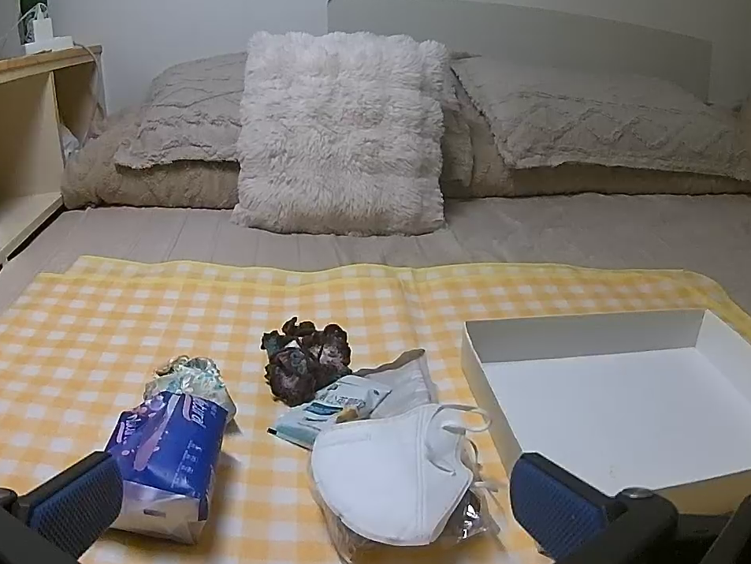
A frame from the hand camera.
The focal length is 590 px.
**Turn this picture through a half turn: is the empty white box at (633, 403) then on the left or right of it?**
Left

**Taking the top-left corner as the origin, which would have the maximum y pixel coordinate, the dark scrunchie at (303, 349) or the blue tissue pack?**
The blue tissue pack

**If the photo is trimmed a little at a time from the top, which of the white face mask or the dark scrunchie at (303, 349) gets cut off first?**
The dark scrunchie

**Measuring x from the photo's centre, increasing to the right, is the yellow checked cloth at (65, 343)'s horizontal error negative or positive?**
Negative

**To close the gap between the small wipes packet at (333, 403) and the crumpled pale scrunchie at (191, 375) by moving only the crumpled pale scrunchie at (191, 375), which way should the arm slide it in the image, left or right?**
Right

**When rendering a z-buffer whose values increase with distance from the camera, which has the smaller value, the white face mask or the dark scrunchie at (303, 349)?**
The white face mask

